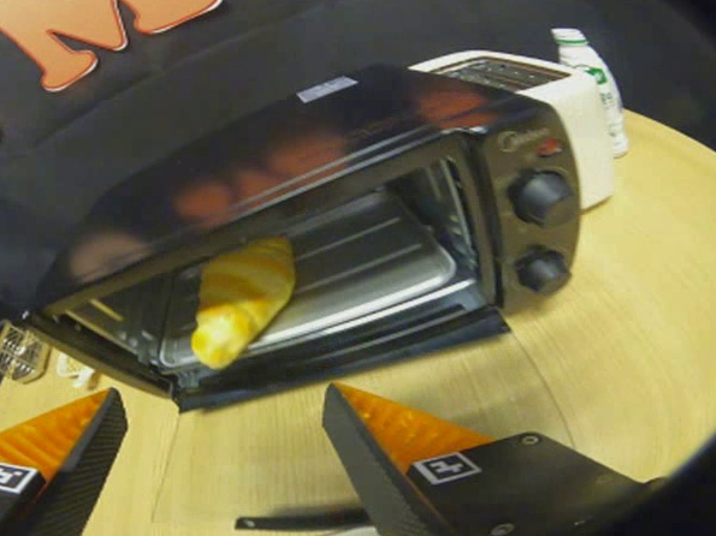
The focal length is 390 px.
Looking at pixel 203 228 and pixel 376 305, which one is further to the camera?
pixel 376 305

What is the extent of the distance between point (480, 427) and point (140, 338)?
277 millimetres

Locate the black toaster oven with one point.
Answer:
[330,219]

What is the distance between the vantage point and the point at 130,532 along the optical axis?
0.795 feet

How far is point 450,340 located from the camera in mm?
278

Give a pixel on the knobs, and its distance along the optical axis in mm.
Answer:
(542,198), 182 mm

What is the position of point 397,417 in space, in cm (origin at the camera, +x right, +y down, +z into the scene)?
(1.6, 5.5, 12.1)

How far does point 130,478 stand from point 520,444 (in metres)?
0.373

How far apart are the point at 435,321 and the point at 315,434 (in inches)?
5.17

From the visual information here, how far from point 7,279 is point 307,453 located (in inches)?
42.35

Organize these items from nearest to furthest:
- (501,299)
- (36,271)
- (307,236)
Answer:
(501,299)
(307,236)
(36,271)

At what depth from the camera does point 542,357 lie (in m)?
0.262

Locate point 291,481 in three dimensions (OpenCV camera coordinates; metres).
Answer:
(-0.035, 0.185, 0.257)

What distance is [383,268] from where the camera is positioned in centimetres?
29.2

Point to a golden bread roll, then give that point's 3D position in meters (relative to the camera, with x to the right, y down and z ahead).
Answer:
(244, 299), at (-0.078, 0.026, 0.267)

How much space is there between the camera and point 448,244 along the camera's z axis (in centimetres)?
27.8

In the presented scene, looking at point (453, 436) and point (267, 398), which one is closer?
point (453, 436)

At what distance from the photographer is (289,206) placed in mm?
182

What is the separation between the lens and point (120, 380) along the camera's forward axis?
280mm

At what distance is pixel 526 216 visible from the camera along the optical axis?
19.4cm
